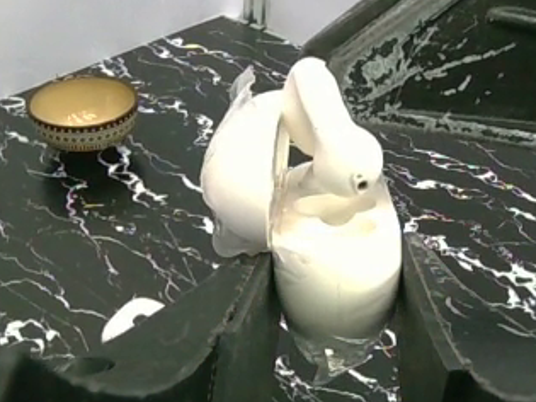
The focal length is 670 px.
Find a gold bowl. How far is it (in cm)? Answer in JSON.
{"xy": [82, 113], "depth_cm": 70.3}
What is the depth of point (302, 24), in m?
1.064
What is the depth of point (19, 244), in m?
0.591
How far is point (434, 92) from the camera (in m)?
0.124
